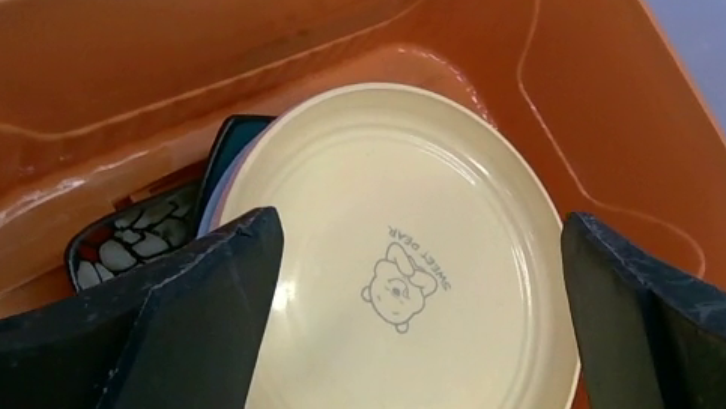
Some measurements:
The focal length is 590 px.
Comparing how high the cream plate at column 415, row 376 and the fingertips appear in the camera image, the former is lower.
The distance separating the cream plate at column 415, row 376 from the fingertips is 15.3 cm.
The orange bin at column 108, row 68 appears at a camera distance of 21.1 cm.
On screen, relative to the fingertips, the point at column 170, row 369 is lower.
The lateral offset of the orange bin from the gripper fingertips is 11.5 cm to the left.
